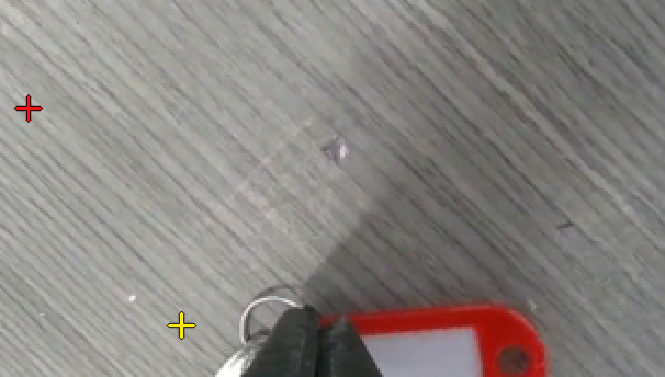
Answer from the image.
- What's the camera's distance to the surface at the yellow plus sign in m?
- Roughly 0.157 m.
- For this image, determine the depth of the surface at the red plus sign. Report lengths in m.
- Roughly 0.152 m.
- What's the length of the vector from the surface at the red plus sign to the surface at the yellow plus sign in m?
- Roughly 0.051 m.
